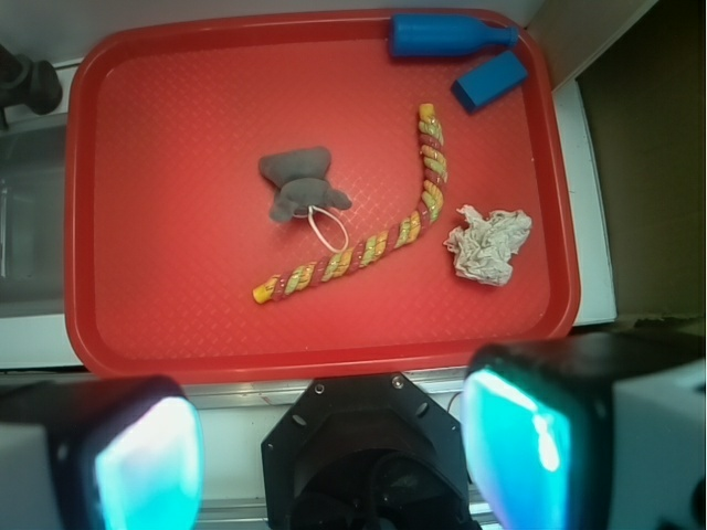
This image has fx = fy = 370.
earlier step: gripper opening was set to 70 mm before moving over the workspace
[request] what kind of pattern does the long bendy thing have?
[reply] twisted stripes in yellow, green and reddish brown
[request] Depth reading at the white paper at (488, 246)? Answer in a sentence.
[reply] The photo places the white paper at (488, 246) at a depth of 26.6 cm.
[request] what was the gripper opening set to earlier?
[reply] it was set to 70 mm.
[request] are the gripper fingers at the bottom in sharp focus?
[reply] no, they look blurry compared with the things further away.
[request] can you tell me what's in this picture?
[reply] a red tray seen from above holds a blue bottle, a blue block, a small grey plush toy, a twisted rope-like piece and some crumpled white paper, with a gripper at the bottom edge.
